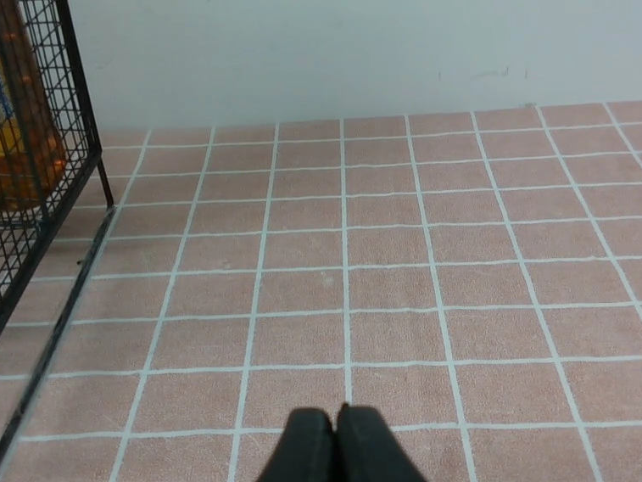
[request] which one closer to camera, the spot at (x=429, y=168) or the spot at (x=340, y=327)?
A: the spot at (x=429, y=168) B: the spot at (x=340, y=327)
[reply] B
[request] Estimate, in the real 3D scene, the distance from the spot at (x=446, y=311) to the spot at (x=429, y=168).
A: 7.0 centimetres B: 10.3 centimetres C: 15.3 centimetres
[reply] C
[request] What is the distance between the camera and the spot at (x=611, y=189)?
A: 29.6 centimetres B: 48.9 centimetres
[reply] B
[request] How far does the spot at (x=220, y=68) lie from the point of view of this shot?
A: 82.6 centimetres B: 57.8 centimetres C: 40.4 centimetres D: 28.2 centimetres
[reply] B
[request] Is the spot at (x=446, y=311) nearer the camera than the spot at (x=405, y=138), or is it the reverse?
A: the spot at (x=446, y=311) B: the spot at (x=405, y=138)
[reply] A
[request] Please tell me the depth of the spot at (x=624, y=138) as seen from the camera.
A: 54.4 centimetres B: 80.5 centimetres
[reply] A
